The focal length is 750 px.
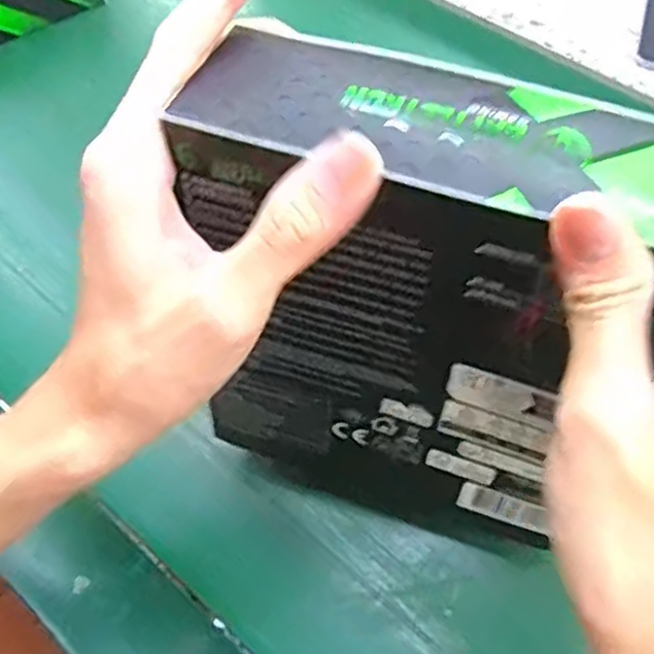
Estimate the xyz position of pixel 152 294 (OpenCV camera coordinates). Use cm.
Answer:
(-5.0, -1.0, 21.5)

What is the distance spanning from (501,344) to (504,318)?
0.44 inches

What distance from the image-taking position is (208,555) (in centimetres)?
39.4

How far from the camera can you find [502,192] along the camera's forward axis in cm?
19.2

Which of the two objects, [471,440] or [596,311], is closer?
[596,311]

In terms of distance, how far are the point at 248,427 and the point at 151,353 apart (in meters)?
0.123

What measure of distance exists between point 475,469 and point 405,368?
0.198ft

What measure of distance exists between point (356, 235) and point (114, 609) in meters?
0.225

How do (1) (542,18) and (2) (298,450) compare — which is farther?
(1) (542,18)

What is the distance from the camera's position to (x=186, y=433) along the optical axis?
1.231 feet

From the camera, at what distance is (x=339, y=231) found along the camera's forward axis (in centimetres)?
20.2

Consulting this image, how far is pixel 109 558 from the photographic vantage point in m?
0.356

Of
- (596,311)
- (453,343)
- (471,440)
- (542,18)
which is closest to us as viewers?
(596,311)

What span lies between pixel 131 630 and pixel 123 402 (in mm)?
164

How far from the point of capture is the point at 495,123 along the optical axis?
8.20 inches

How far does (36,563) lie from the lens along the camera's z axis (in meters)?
0.351

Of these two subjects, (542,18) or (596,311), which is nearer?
(596,311)

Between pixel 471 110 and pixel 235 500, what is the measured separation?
25.1 cm

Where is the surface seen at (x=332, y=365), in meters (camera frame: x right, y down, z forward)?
(0.002, 0.014, 0.280)

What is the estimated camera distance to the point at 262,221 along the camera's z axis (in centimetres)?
20.1

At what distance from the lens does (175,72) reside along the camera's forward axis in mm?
214

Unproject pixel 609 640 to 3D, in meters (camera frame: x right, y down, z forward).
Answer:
(0.065, 0.072, 0.177)

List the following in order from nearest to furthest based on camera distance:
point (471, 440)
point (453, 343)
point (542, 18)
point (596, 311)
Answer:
point (596, 311), point (453, 343), point (471, 440), point (542, 18)
